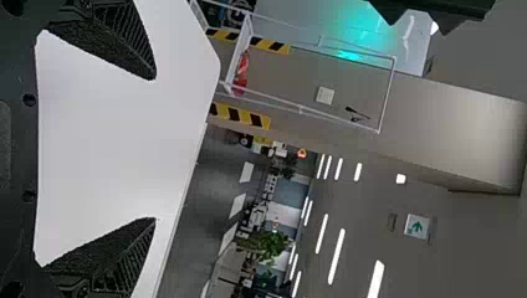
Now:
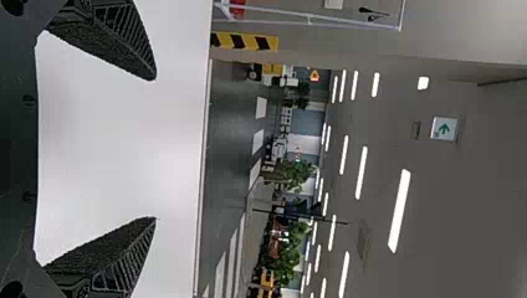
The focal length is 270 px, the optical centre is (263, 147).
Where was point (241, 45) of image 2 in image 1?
[236, 118]
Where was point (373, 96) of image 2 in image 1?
[355, 180]
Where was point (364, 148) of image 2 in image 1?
[342, 230]
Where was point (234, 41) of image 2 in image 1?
[230, 113]
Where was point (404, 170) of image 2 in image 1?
[378, 262]
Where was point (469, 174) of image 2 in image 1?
[440, 278]
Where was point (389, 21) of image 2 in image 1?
[370, 124]
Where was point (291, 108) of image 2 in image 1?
[276, 177]
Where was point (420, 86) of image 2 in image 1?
[398, 180]
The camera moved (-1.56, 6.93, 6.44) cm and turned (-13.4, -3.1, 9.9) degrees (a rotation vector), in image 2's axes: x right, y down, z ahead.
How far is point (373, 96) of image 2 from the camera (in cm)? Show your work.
In image 1: (355, 180)
Lens distortion: small
Corrected for the turn = (355, 180) rotated by (13.4, 3.1, -9.9) degrees = (371, 99)
Shift in y = 99 − 96 = 3 px, too small to triangulate
Estimated depth ≈ 618.2 cm
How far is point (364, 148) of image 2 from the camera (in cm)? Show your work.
In image 1: (342, 230)
Lens distortion: small
Corrected for the turn = (342, 230) rotated by (13.4, 3.1, -9.9) degrees = (362, 150)
Shift in x = 362 − 364 = -2 px, too small to triangulate
Estimated depth ≈ 638.8 cm
